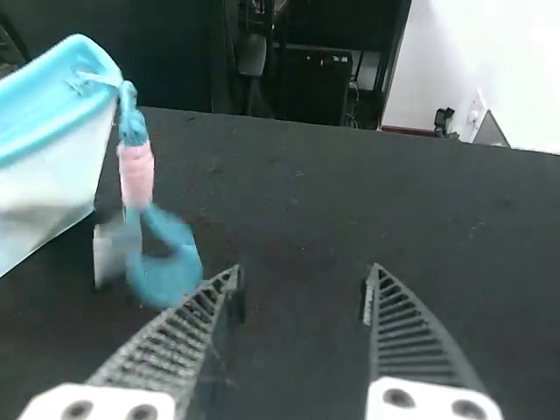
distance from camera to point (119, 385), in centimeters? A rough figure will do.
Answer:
8
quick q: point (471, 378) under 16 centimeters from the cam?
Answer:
Yes.
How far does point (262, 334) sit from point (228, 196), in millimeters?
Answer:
139
